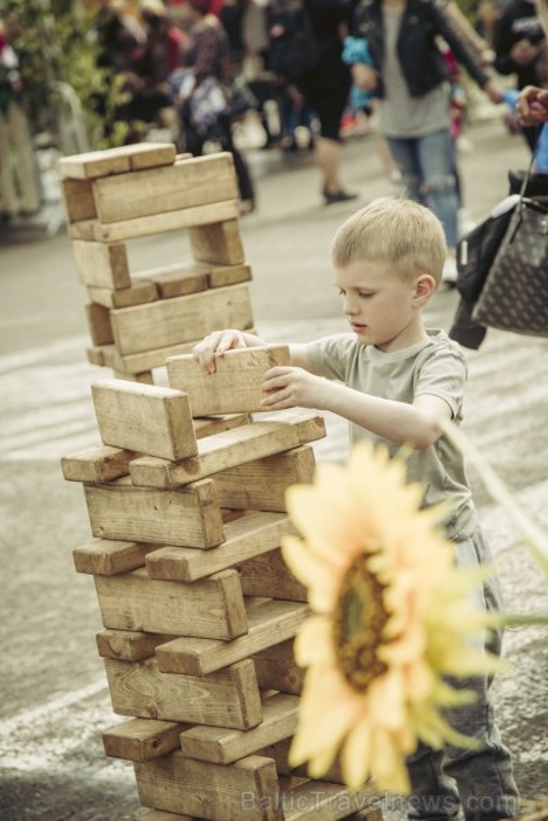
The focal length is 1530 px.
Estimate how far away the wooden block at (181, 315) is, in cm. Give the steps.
Edge pixels: (113, 334), (251, 305)
Real size ~ 39.4 cm
Apparent size = sqrt((251 - 113)**2 + (334 - 305)**2) = 141 px
Depth = focal length * real size / apparent size = 1530 * 39.4 / 141 = 427.5 cm
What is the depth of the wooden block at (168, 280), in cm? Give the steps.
Edge pixels: (137, 278), (206, 265)
Real size ~ 19.4 cm
Apparent size = sqrt((206 - 137)**2 + (278 - 265)**2) = 70 px
Depth = focal length * real size / apparent size = 1530 * 19.4 / 70 = 424.0 cm
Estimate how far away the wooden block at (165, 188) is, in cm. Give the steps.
Edge pixels: (94, 203), (235, 174)
Real size ~ 39.7 cm
Apparent size = sqrt((235 - 94)**2 + (203 - 174)**2) = 144 px
Depth = focal length * real size / apparent size = 1530 * 39.7 / 144 = 421.8 cm
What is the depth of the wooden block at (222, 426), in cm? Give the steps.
Edge pixels: (194, 429), (250, 416)
Real size ~ 12.3 cm
Apparent size = sqrt((250 - 194)**2 + (429 - 416)**2) = 57 px
Depth = focal length * real size / apparent size = 1530 * 12.3 / 57 = 330.2 cm
